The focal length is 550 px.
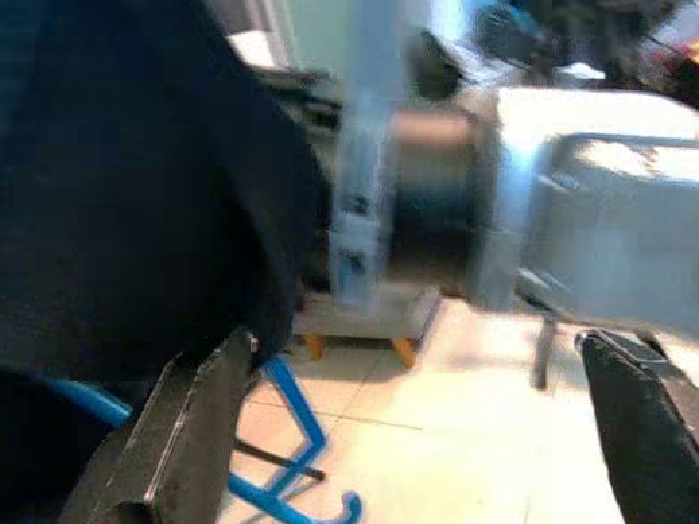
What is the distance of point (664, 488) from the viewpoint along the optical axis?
0.076 metres

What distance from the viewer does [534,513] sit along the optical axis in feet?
3.065

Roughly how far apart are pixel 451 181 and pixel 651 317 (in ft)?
0.194

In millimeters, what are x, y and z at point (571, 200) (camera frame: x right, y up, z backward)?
(53, 15, -129)

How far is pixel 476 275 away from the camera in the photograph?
0.461ft

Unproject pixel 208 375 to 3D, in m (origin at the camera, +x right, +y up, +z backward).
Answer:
(-0.022, -0.017, -0.086)

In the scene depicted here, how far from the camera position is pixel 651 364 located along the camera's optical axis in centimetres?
8.6

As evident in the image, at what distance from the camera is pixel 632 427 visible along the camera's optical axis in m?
0.086

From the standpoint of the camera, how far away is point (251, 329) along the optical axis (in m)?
0.114

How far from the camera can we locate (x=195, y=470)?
78 mm

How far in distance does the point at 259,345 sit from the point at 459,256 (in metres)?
0.057

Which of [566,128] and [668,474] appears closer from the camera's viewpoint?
[668,474]

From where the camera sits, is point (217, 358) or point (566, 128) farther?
point (566, 128)

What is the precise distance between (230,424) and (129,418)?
0.020 m

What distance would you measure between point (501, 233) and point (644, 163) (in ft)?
0.118

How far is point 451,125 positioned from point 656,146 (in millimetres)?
49

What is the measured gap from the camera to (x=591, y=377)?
104 millimetres

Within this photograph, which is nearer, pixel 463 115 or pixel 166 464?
pixel 166 464

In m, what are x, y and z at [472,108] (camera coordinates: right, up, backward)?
(0.033, 0.042, -0.147)

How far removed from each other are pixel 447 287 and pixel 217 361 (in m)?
0.078

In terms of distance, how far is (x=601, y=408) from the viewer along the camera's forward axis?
10.0 cm
